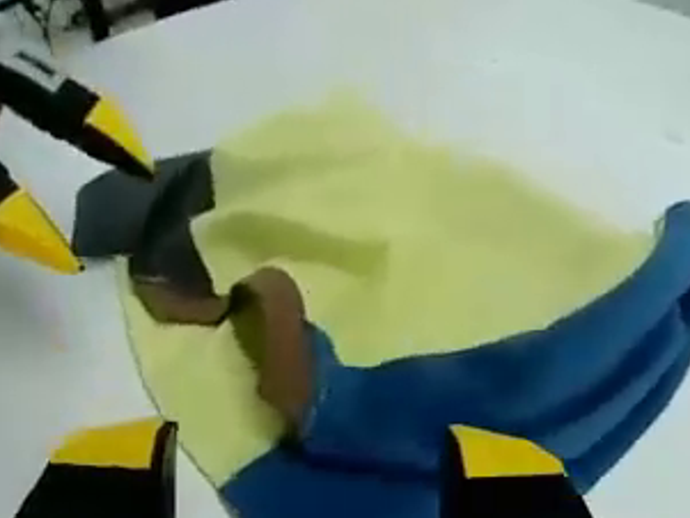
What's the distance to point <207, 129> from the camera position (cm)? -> ~36.7 centimetres.
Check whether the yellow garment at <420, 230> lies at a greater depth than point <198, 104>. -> No.
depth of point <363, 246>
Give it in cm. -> ~22.0 centimetres.
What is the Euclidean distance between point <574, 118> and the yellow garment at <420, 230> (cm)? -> ~21.7 centimetres.
